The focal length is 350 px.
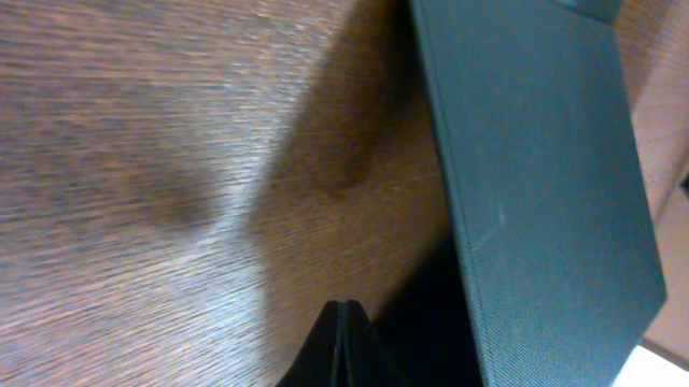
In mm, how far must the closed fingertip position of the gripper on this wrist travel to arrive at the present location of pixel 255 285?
37

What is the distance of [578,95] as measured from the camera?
0.172 metres

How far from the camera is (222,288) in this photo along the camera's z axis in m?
0.109

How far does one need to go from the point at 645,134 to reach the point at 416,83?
39.9 centimetres

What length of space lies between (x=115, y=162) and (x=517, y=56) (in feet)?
0.469

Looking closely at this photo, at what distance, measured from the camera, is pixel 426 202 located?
16.3cm

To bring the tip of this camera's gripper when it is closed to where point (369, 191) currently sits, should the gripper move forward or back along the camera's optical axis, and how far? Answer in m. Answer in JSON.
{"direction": "forward", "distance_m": 0.041}

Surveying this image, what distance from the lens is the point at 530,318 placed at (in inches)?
4.74

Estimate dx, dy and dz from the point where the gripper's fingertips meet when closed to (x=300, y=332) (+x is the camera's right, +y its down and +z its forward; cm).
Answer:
(-1.7, 2.2, 4.4)

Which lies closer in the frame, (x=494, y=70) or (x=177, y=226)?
(x=177, y=226)

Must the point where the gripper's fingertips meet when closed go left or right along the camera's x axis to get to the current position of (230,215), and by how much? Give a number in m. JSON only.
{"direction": "left", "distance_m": 0.033}

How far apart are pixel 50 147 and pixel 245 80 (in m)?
0.045

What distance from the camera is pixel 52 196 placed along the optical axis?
0.074m

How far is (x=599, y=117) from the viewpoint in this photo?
0.610 ft

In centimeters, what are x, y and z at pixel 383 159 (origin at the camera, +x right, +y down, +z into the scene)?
(1.5, -1.3, 13.5)

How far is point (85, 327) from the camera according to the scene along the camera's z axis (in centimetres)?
8.8

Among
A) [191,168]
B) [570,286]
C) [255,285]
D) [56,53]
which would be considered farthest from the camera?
[570,286]

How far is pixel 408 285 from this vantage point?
177mm

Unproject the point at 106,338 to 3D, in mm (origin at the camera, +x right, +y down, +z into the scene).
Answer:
(-64, 38, 92)

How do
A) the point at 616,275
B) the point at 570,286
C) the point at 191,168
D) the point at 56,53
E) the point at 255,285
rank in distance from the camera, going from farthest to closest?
the point at 616,275 > the point at 570,286 > the point at 255,285 > the point at 191,168 > the point at 56,53

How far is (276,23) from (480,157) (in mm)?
75

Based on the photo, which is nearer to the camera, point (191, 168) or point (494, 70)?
point (191, 168)

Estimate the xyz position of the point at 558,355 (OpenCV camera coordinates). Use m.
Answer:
(0.079, 0.060, 0.129)

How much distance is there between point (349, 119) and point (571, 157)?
10.9 cm

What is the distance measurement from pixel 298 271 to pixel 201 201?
0.046m

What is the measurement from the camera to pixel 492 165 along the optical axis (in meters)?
0.118

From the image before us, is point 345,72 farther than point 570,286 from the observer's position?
No
